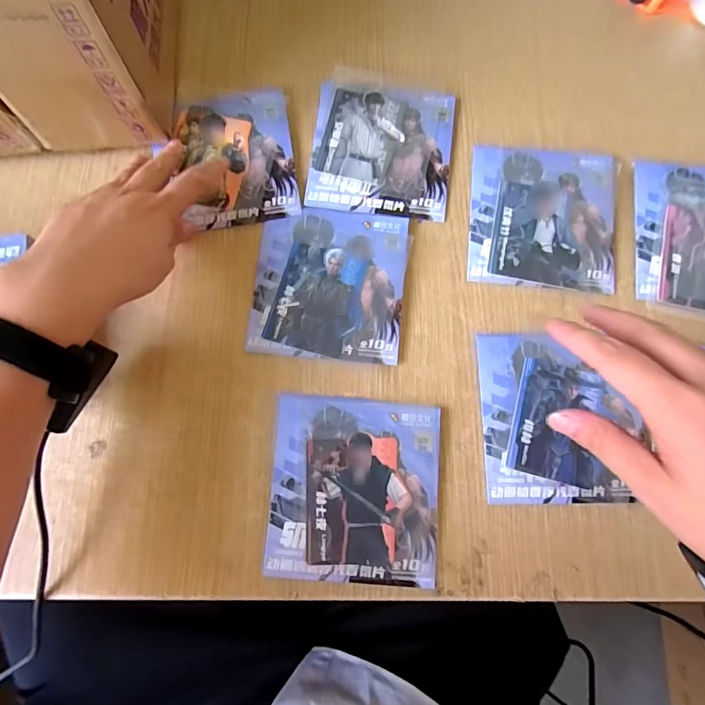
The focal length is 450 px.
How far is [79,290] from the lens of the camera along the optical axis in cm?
28.9

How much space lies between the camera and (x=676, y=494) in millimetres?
224

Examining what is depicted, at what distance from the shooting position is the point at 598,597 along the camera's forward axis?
1.116 ft

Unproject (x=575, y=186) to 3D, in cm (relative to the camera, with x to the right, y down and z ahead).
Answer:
(20.4, -15.2, 41.6)

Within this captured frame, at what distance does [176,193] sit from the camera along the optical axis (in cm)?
35.8

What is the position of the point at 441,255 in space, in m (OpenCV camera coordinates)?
(0.080, -0.087, 0.408)

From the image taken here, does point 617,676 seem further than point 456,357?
Yes

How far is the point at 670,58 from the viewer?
0.471 meters

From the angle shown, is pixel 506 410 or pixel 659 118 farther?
pixel 659 118

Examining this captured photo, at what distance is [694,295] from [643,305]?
4.5cm

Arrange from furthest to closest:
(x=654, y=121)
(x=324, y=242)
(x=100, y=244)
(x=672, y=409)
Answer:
(x=654, y=121)
(x=324, y=242)
(x=100, y=244)
(x=672, y=409)

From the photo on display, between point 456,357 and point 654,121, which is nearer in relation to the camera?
point 456,357

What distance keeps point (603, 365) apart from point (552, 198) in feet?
0.735

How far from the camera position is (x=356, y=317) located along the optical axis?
382 mm

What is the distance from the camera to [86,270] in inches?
11.59

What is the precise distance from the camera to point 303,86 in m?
0.441

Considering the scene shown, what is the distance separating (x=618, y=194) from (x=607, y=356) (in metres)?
0.246

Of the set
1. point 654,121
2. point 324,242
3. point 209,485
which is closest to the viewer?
point 209,485

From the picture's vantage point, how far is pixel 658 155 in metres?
0.436

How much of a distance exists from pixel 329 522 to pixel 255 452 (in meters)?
0.080

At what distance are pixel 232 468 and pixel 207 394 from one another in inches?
2.50

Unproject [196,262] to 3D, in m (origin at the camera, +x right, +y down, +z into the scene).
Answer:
(-0.138, -0.080, 0.402)

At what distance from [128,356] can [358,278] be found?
20.4 centimetres
